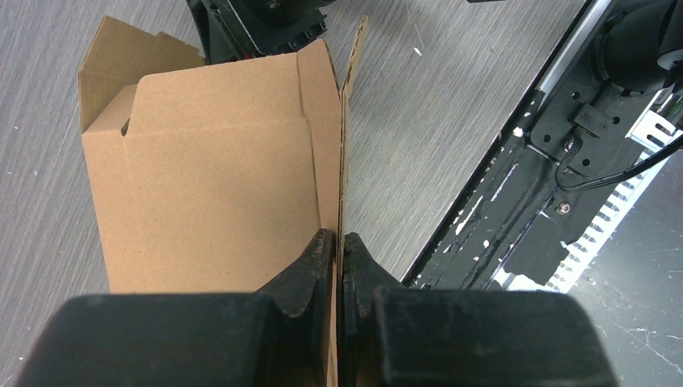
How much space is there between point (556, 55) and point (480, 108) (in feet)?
0.253

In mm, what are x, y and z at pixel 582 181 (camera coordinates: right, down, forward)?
(210, -13, 299)

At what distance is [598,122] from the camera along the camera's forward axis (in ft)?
0.922

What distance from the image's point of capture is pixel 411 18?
285 millimetres

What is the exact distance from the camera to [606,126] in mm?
283

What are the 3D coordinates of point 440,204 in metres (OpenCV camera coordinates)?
(0.090, 0.008, 0.312)

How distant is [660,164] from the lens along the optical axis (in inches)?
11.69

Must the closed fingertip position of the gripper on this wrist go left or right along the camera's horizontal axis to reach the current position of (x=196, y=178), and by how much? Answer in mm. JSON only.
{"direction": "left", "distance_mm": 66}

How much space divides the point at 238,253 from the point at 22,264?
1.033 feet

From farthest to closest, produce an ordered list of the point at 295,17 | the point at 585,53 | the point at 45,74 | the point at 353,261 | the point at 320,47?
the point at 45,74
the point at 585,53
the point at 295,17
the point at 320,47
the point at 353,261

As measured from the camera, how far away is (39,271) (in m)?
0.336

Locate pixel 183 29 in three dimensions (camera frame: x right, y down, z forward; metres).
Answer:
(-0.133, -0.140, 0.291)

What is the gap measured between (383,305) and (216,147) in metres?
0.144

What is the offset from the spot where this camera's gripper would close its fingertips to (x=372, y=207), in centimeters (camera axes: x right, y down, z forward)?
(3.1, -0.7, 16.5)

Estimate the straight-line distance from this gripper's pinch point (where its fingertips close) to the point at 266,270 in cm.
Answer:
3.9

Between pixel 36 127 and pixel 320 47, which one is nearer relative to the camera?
pixel 320 47

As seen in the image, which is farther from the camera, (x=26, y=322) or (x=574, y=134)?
(x=26, y=322)

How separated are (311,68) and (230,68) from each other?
1.57 inches

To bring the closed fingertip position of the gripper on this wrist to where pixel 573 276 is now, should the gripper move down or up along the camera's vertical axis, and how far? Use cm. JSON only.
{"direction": "down", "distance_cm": 5.6}

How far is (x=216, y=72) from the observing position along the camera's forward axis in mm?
164

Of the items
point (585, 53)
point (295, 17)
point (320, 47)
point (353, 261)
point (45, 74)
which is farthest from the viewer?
point (45, 74)

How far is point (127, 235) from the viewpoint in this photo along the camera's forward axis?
177 mm

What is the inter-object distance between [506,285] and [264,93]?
0.280 meters

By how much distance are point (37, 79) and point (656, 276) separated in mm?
582

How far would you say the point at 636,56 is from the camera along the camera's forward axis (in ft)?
0.794

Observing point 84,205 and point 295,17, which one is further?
point 84,205

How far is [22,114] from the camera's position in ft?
1.012
